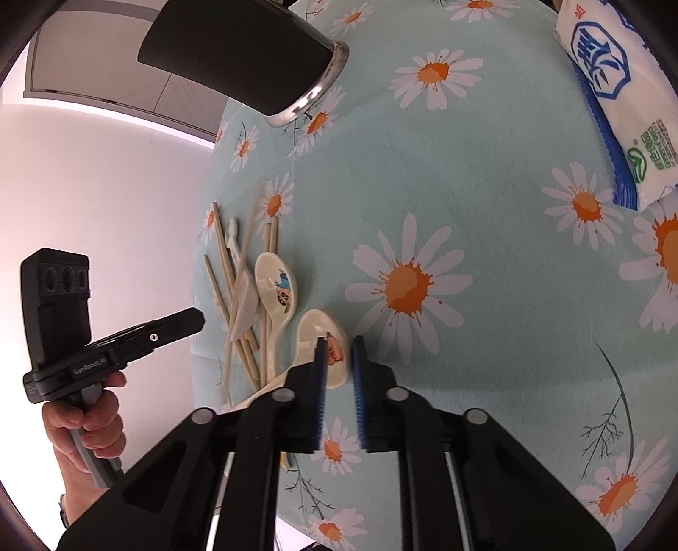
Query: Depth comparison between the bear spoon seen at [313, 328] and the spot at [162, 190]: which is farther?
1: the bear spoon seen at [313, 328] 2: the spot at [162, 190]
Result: 2
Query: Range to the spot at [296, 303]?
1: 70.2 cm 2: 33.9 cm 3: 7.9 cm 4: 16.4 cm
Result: 4
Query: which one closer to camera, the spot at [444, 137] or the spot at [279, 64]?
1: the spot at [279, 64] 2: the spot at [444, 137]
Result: 2
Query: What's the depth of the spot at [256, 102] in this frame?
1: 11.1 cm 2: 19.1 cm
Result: 2
